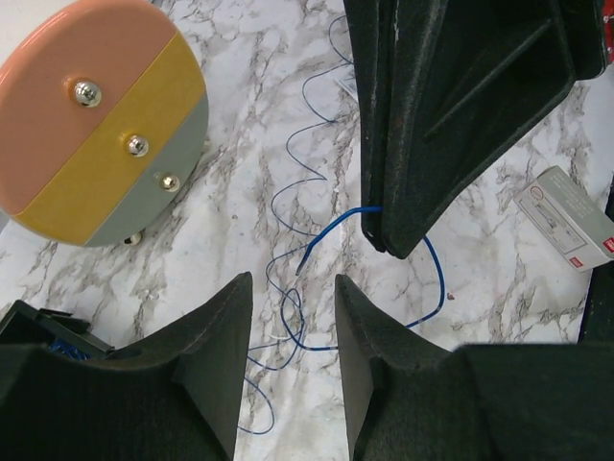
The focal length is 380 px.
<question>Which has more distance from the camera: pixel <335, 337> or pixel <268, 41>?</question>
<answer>pixel <268, 41></answer>
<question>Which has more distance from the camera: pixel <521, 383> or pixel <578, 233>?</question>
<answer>pixel <578, 233></answer>
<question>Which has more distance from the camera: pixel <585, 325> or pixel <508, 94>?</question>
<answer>pixel <585, 325></answer>
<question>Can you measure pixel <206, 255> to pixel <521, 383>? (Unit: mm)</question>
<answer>458mm</answer>
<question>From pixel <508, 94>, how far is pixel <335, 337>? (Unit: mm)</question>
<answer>343mm</answer>
